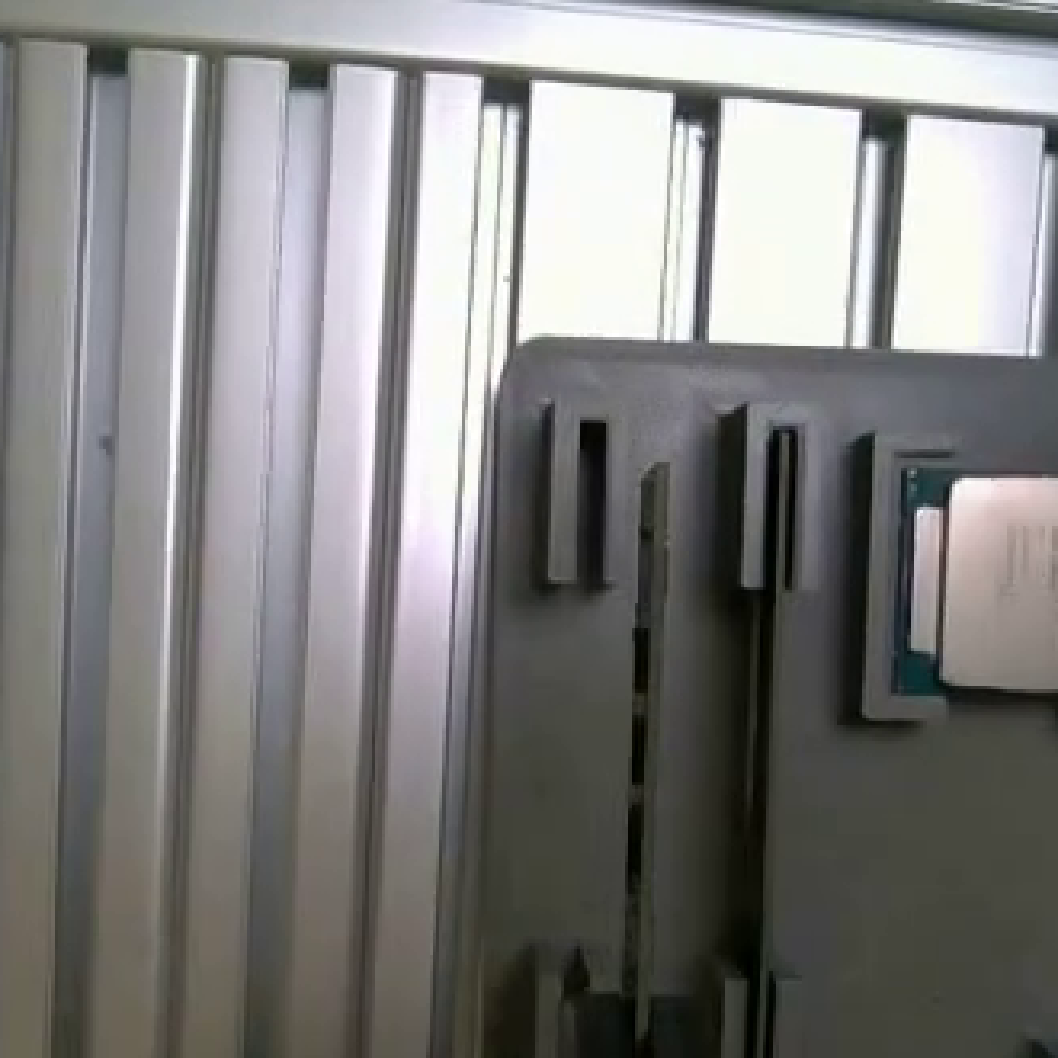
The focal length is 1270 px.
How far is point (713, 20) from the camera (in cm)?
26.0
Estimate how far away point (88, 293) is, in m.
0.256
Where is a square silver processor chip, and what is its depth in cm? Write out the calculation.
Location: (1030, 607)
Opposite edges: (1031, 691), (1037, 480)
Size in pixels = √((1037 − 1031)² + (691 − 480)²) = 211 px
Actual size ≈ 4.1 cm
Distance = focal length × actual size / size in pixels = 1270 × 4.1 / 211 = 24.7 cm
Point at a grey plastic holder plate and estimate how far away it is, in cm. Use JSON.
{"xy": [973, 876], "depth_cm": 26.3}
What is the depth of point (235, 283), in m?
0.256
